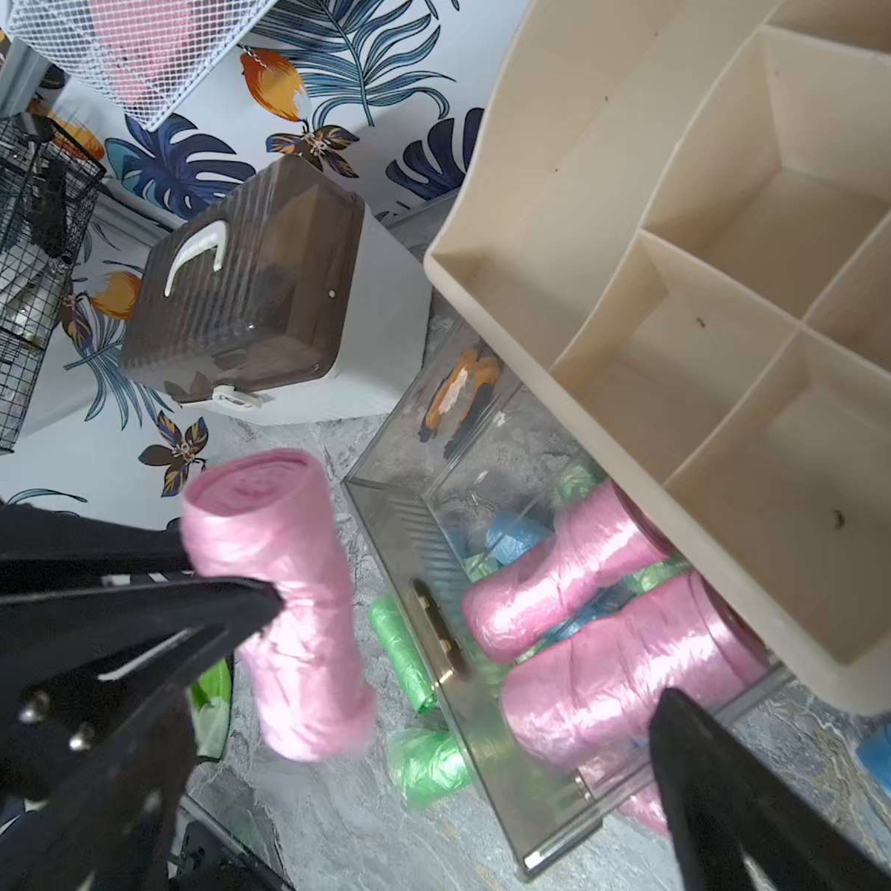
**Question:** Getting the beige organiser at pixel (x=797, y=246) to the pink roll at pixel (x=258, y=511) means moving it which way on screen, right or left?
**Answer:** left

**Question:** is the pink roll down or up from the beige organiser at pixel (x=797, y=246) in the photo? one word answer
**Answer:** down

